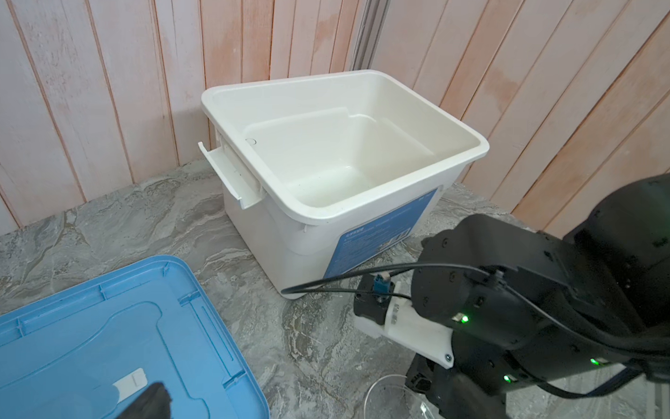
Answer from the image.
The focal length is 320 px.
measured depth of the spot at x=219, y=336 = 13.4 inches
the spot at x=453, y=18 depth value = 26.0 inches
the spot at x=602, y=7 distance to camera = 21.3 inches
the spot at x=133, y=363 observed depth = 11.9 inches
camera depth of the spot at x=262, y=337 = 14.2 inches
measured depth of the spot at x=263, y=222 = 13.9 inches
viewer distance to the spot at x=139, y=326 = 12.9 inches
